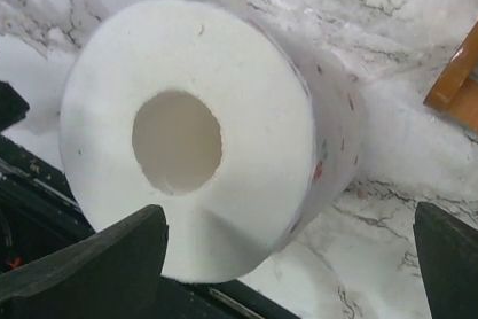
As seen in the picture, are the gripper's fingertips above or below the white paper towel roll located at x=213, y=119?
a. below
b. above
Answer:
a
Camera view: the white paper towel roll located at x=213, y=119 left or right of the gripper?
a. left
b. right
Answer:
a
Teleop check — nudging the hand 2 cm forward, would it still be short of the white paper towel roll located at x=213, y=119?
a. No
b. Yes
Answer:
b
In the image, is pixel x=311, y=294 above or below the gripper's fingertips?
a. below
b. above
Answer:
a
